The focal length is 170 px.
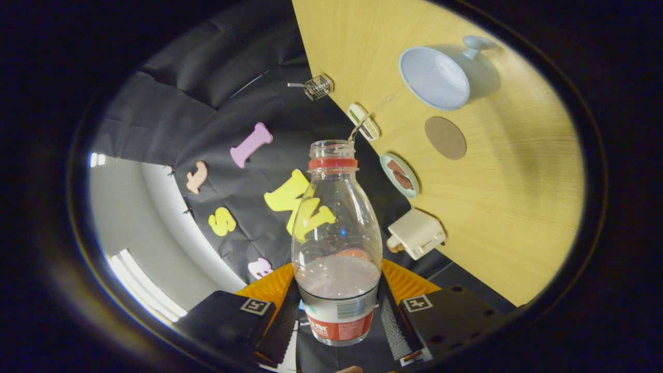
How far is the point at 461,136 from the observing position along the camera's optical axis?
0.700ft

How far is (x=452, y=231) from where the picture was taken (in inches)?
17.81

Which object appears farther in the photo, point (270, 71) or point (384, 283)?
point (270, 71)

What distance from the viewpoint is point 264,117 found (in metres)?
0.805

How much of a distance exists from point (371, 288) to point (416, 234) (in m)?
0.535

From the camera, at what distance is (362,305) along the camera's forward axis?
83mm

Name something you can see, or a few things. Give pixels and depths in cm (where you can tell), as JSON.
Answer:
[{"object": "pale blue cup", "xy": [434, 77]}, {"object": "clear plastic bottle", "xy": [336, 228]}, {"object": "round brown coaster", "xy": [445, 137], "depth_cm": 25.3}, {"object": "little wire basket", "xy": [318, 87]}, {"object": "small white dish", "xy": [371, 131], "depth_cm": 50.9}, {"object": "yellow wooden table", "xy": [518, 207]}]

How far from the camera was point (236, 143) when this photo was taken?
81.0cm

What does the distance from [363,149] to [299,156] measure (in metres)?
0.329

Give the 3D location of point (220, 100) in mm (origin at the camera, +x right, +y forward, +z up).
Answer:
(-720, 690, 629)

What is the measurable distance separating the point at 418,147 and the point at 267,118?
0.816 metres

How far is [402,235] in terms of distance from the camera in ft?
1.881

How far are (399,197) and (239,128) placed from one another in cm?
102.0

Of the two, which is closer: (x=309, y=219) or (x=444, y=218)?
(x=309, y=219)

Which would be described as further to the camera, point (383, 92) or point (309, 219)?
point (383, 92)

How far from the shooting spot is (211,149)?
788 millimetres

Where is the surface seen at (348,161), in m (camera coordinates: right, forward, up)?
(0.007, 0.098, 0.018)

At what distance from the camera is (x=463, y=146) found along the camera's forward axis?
225mm
